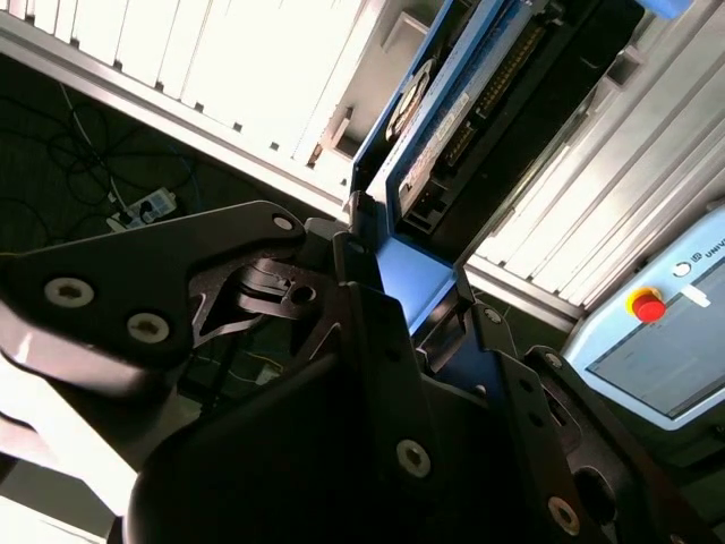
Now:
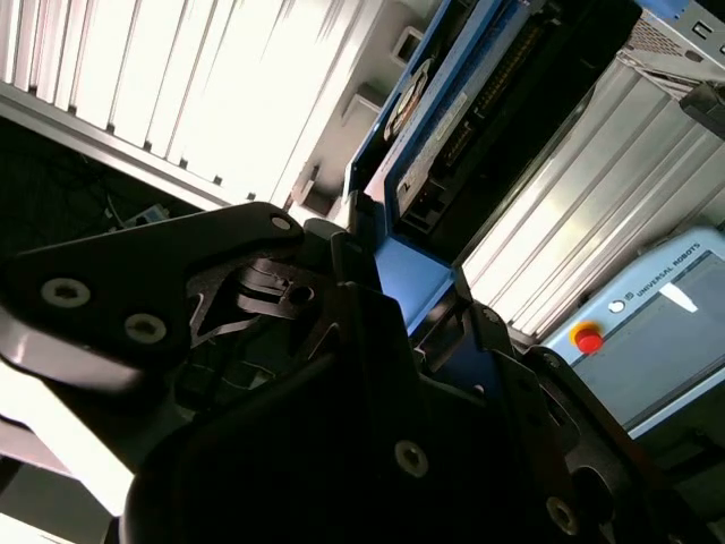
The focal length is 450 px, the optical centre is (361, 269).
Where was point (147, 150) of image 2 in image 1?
[159, 90]
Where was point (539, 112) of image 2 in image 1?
moved
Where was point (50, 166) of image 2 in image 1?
[51, 147]
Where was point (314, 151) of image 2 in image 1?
[346, 93]
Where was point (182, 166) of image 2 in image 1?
[198, 109]
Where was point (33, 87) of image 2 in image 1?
[30, 16]
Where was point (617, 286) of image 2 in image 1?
[681, 247]
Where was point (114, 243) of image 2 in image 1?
on the gripper
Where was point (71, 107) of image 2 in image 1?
[74, 40]
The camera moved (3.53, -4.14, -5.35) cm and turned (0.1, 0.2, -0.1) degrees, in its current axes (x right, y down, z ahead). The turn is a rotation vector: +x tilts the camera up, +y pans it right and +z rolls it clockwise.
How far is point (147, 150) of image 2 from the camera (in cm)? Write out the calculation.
Same point in image 1: (159, 90)
Lens distortion: small
Without the rotation = (159, 90) rotated by (-0.1, -0.2, 0.1) degrees = (158, 90)
Disparity in y = 90 - 150 = -60 px
Pixels from centre = 90 - 269 = -179 px
Depth = (focal length × move down - pixels from centre × move ahead) / disparity = (450 × (-4.14) - (-179) × (-5.35)) / (-60) = (-1863 - 957.65) / (-60) = -2820.65 / (-60) = 47.0 cm
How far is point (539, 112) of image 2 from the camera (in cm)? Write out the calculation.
Same point in image 1: it moved, so can't triangulate
Depth ≈ 11.5 cm
